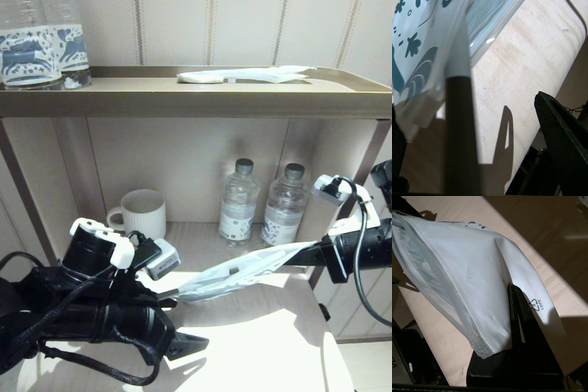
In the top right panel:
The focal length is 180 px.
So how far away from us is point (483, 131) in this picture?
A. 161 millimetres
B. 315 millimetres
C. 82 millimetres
A
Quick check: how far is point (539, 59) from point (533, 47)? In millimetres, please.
16 millimetres
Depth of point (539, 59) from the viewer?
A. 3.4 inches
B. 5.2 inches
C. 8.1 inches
C
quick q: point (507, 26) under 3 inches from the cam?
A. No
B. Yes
A
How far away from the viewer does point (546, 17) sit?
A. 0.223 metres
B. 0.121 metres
A
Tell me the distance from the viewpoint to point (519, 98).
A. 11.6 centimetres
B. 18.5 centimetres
B
